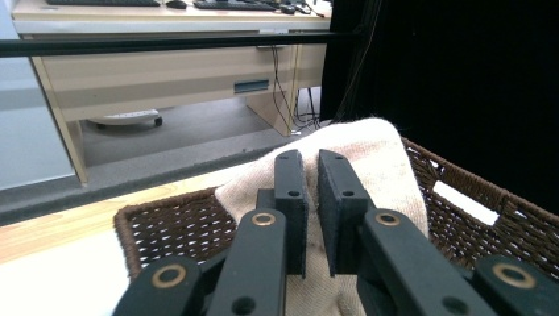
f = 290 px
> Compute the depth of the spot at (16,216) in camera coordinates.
1179 millimeters
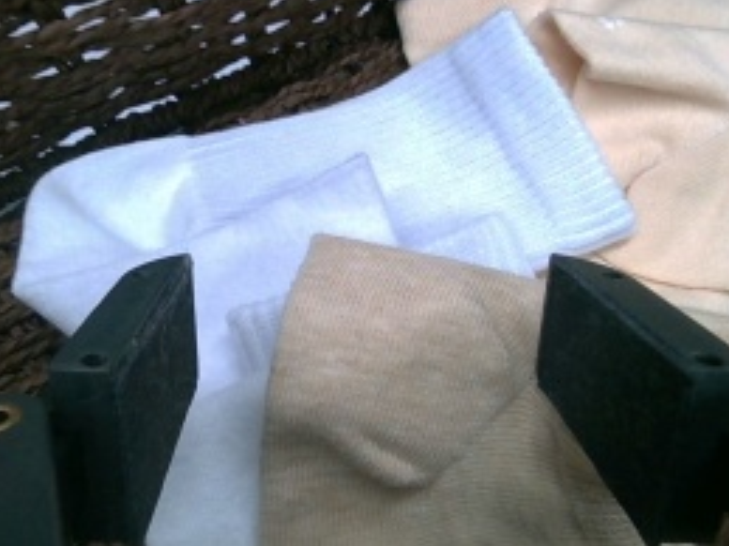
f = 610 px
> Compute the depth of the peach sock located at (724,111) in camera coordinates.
168 millimeters
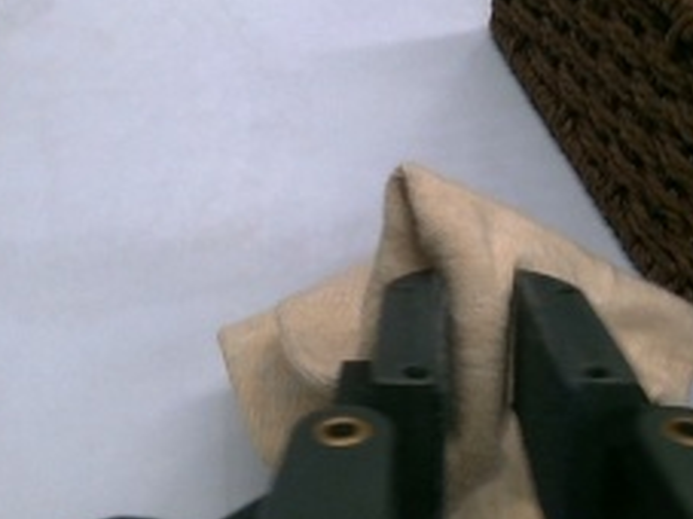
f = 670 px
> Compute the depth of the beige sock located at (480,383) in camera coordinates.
99 millimeters
